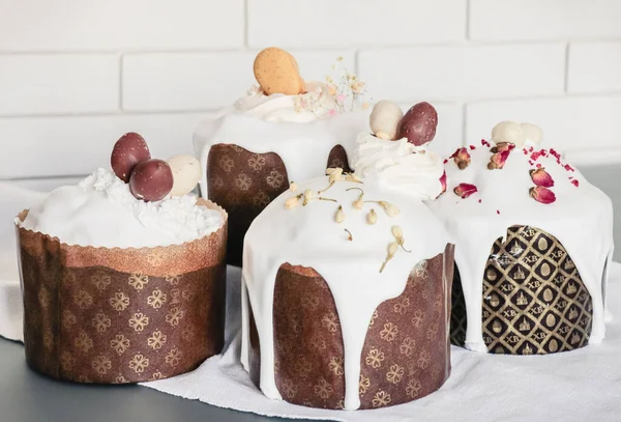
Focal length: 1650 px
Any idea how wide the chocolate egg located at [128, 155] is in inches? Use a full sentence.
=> Width-wise, the chocolate egg located at [128, 155] comes in at 0.6 in.
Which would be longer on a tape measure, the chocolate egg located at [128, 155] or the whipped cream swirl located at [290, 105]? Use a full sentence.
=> Setting the chocolate egg located at [128, 155] against the whipped cream swirl located at [290, 105], the bigger one is the whipped cream swirl.
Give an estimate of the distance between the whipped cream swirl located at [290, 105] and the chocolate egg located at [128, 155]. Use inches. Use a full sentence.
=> The Euclidean distance from the whipped cream swirl located at [290, 105] to the chocolate egg located at [128, 155] measures 4.8 in.
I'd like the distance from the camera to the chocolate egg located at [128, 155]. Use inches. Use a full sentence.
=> The distance between the lens and the chocolate egg located at [128, 155] is 33.2 in.
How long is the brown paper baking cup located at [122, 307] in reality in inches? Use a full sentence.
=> The estimate for the length of the brown paper baking cup located at [122, 307] is 4.0 in.
